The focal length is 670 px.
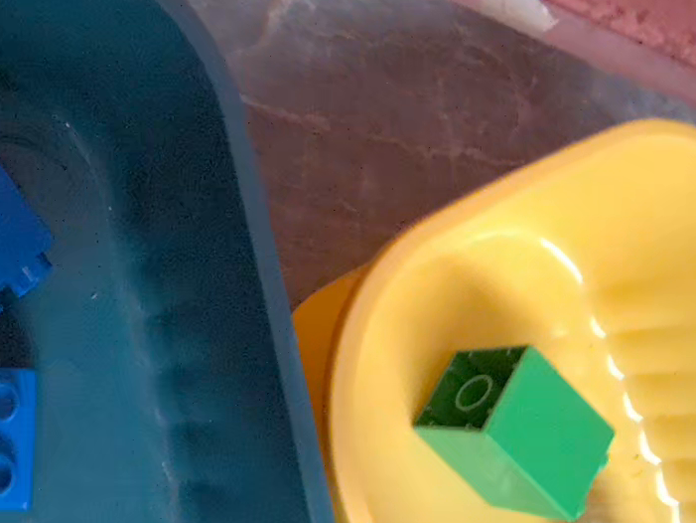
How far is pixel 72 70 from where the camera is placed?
16.8 cm

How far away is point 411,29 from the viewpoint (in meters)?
0.267

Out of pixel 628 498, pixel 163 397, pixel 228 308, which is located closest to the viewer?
pixel 228 308

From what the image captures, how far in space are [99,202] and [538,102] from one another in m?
0.181

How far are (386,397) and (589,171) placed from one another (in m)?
0.085

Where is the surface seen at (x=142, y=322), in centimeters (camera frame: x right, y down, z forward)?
(-6.0, 1.7, 18.9)

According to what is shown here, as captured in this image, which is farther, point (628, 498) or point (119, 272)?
point (628, 498)

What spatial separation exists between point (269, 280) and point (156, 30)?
59 millimetres

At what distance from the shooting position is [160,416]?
7.43 inches

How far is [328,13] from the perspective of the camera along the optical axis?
24.9cm

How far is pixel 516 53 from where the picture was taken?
293mm

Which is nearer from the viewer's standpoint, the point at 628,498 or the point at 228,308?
the point at 228,308

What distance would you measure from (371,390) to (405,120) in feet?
0.302

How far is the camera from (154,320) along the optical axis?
0.617 ft

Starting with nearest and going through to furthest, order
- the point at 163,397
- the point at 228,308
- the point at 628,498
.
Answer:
the point at 228,308 < the point at 163,397 < the point at 628,498

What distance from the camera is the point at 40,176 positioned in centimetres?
18.0

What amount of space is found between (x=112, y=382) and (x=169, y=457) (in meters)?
0.026

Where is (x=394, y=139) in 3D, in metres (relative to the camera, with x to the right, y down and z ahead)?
(0.013, -0.040, 0.256)

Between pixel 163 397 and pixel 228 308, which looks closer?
pixel 228 308

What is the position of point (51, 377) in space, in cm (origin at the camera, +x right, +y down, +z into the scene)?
(-8.3, 3.1, 17.5)

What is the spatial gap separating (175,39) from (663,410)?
21.9 cm

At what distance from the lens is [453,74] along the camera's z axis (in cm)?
27.5

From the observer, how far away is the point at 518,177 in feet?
0.623
